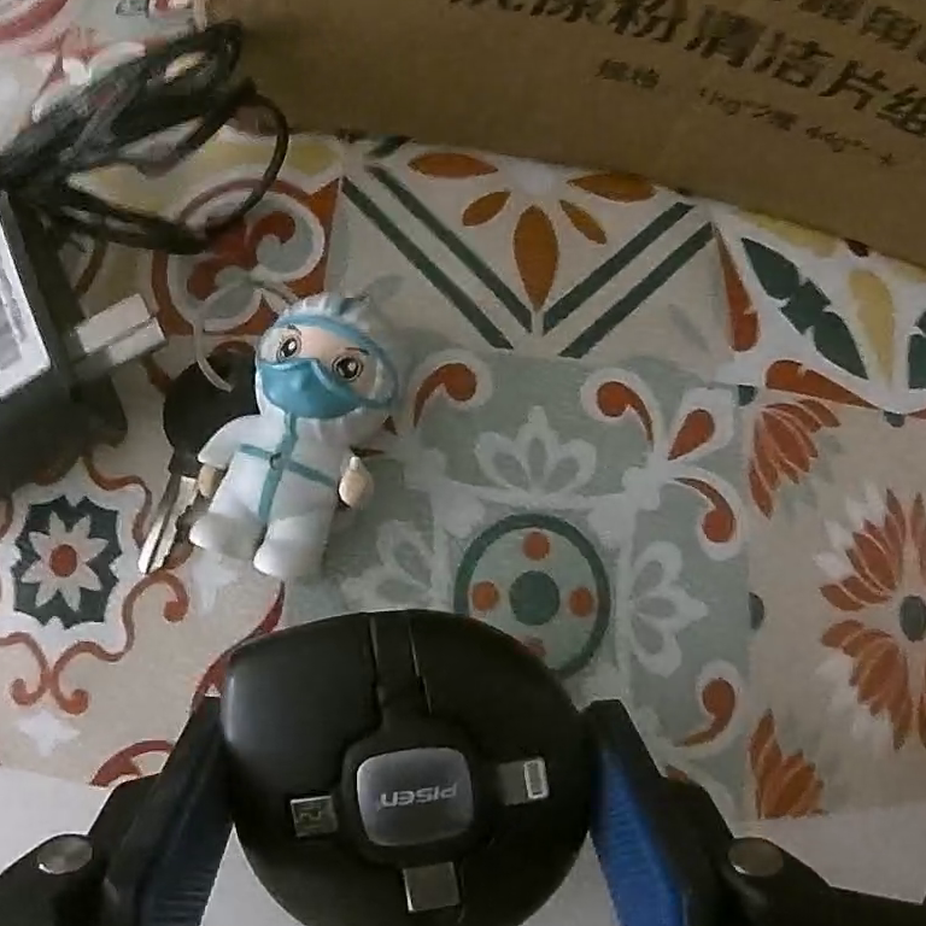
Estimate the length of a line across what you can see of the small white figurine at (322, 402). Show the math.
Physical size ≈ 4.7 cm
Endpoints: (240, 557), (371, 311)
Apparent size = √((371 − 240)² + (557 − 311)²) = 279 px
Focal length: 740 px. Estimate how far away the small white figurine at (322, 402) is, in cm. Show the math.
Depth = focal length × physical size ÷ apparent size = 740 × 4.7 ÷ 279 = 12.5 cm
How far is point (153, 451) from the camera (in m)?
0.142
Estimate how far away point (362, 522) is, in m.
0.140
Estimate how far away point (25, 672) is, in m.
0.131
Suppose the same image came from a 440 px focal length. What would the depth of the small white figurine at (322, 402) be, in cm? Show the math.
Depth = focal length × physical size ÷ apparent size = 440 × 4.7 ÷ 279 = 7.4 cm
